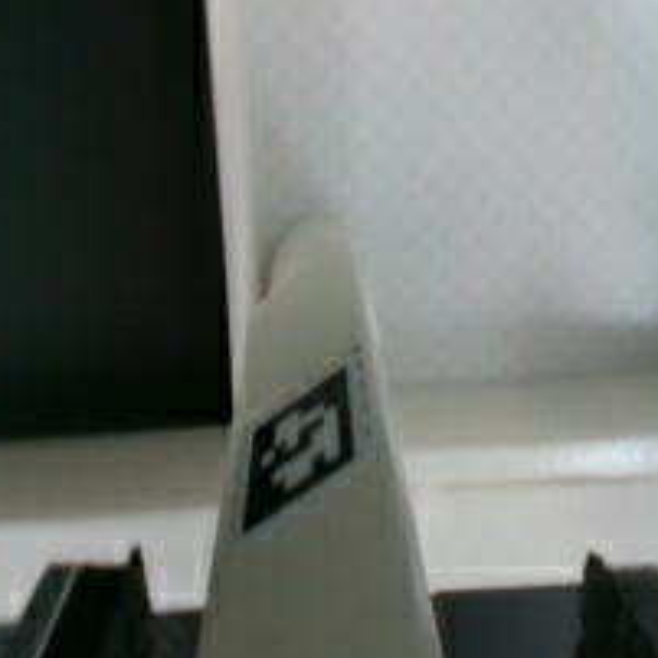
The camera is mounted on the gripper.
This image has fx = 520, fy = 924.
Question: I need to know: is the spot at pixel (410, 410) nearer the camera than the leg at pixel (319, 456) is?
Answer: No.

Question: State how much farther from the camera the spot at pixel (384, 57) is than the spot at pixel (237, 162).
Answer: In this image, the spot at pixel (384, 57) is behind the spot at pixel (237, 162) by roughly 2.2cm.

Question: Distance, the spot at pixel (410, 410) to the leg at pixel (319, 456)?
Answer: Between the spot at pixel (410, 410) and the leg at pixel (319, 456), the distance is 8.5cm.

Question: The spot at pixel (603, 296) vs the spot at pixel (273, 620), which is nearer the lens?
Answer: Of the spot at pixel (603, 296) and the spot at pixel (273, 620), the lower depth value goes to the spot at pixel (273, 620).

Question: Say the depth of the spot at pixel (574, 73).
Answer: The range from the camera to the spot at pixel (574, 73) is 15.9cm.

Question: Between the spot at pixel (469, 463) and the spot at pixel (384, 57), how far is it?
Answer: The Euclidean distance from the spot at pixel (384, 57) to the spot at pixel (469, 463) measures 7.3cm.

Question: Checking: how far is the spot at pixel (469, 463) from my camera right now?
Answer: The photo places the spot at pixel (469, 463) at a depth of 15.4cm.

